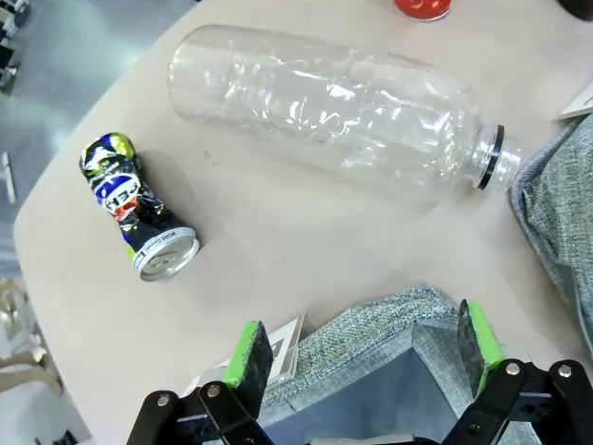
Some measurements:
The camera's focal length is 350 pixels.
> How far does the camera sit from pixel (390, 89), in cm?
16.5 cm
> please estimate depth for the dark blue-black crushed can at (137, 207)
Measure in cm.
24.5 cm
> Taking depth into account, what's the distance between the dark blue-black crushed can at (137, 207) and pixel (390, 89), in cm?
19.6 cm
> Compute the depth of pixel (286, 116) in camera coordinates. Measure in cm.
18.9 cm
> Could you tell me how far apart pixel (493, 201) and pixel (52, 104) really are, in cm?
245.8 cm
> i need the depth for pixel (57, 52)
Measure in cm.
186.8 cm
